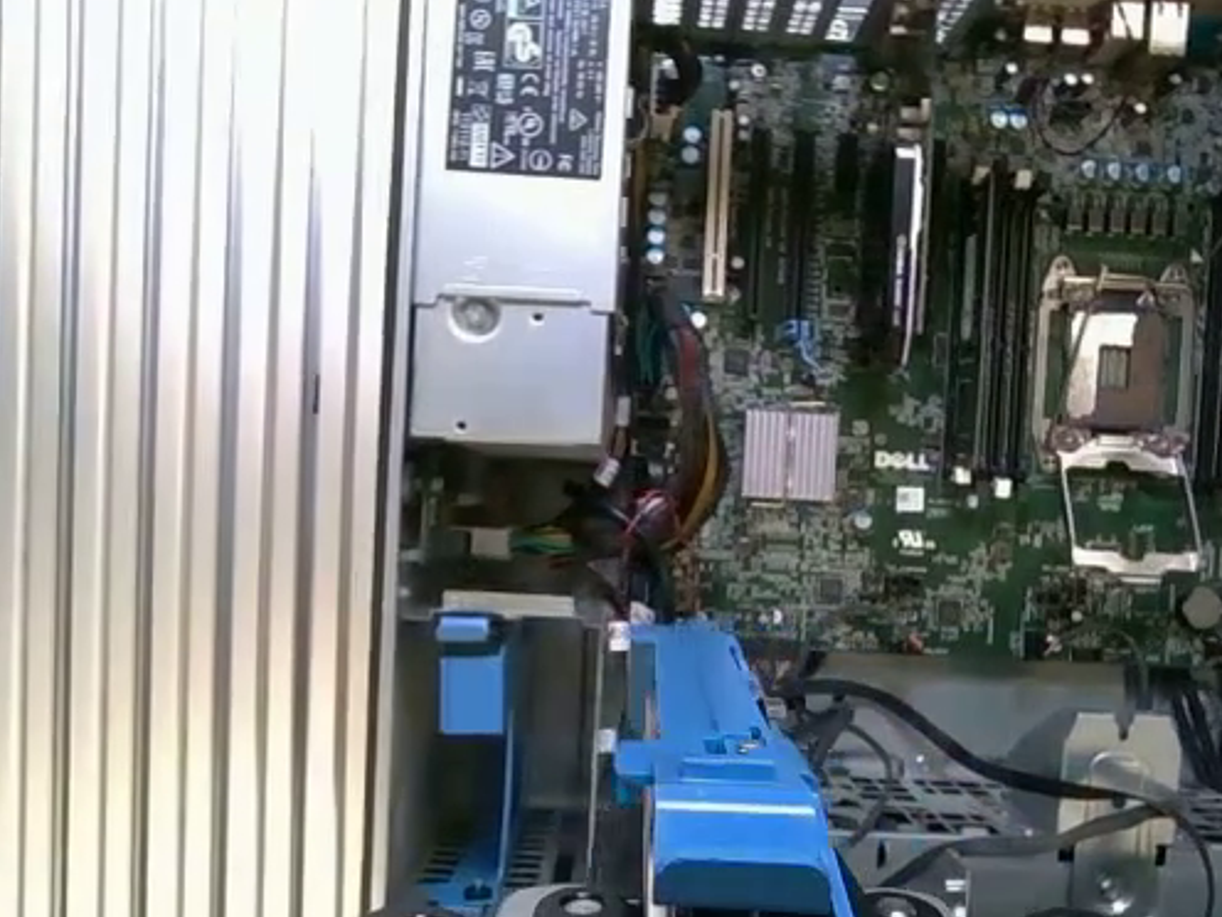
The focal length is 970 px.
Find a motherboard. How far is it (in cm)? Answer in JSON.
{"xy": [902, 267], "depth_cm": 38.8}
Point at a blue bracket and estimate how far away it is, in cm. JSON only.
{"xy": [737, 839], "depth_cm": 10.0}
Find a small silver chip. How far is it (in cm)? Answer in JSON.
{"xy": [792, 444], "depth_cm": 45.5}
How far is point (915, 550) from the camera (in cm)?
46.5
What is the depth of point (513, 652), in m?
0.34
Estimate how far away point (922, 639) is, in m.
0.47
